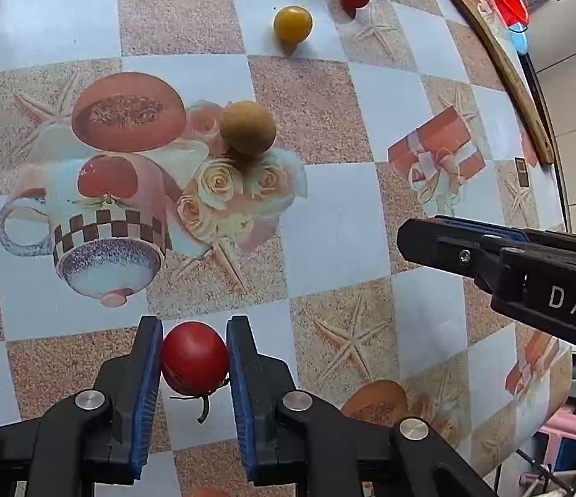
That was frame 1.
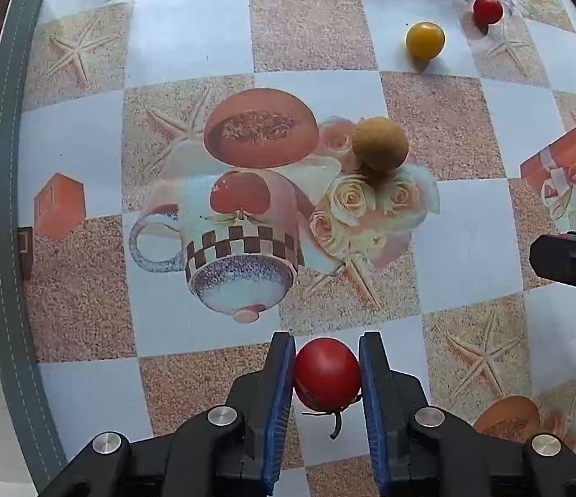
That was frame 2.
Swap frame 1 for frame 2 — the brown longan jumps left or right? right
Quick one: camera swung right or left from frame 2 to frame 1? right
